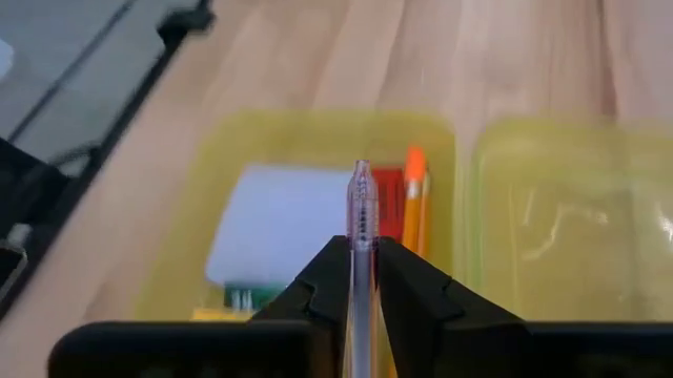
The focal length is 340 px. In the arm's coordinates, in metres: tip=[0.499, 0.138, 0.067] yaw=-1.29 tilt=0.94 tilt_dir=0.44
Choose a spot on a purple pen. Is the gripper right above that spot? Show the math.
Purple pen: pixel (363, 211)
Going straight down, the gripper lands at: (366, 248)
Error right in the image ≈ 0.001 m
Error up in the image ≈ 0.011 m
Image right, in the arm's axes = (cos(yaw), sin(yaw)) = (cos(-1.29), sin(-1.29)) = (0.277, -0.961)
Image up, in the arm's axes = (-sin(yaw), cos(yaw)) = (0.961, 0.277)
Move = error right · image right + error up · image up = 0.001 · (0.277, -0.961) + 0.011 · (0.961, 0.277) = (0.011, 0.002) m
New position = tip + move = (0.499, 0.138) + (0.011, 0.002) = (0.510, 0.140) m
Length of the move = √(0.011² + 0.002²) = 0.011 m
Lined up (within 0.02 m)? 0.011 < 0.02, so yes
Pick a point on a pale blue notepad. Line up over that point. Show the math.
Pale blue notepad: pixel (276, 223)
Going straight down, the gripper lands at: (366, 248)
Error right in the image ≈ -0.055 m
Error up in the image ≈ 0.042 m
Image right, in the arm's axes = (cos(yaw), sin(yaw)) = (cos(-1.29), sin(-1.29)) = (0.277, -0.961)
Image up, in the arm's axes = (-sin(yaw), cos(yaw)) = (0.961, 0.277)
Move = error right · image right + error up · image up = -0.055 · (0.277, -0.961) + 0.042 · (0.961, 0.277) = (0.025, 0.064) m
New position = tip + move = (0.499, 0.138) + (0.025, 0.064) = (0.524, 0.202) m
Length of the move = √(0.025² + 0.064²) = 0.069 m
Lined up already (within 0.02 m)? 0.069 ≥ 0.02, so no
